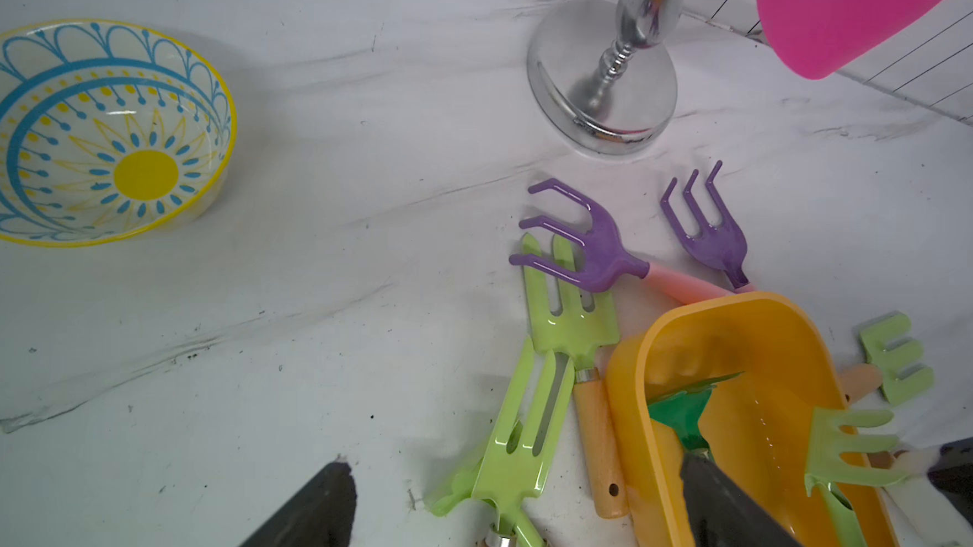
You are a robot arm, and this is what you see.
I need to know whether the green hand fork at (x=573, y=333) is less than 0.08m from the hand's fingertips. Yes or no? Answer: No.
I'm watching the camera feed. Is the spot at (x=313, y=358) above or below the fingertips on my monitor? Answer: Above.
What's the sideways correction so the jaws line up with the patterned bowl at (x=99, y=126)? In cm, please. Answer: 23.9cm to the left.
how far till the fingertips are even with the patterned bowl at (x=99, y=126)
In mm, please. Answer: Approx. 166mm.
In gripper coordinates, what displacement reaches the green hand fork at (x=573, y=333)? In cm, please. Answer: 4.9cm to the right, 7.9cm down and 16.2cm forward.
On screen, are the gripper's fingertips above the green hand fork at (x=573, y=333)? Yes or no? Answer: No.
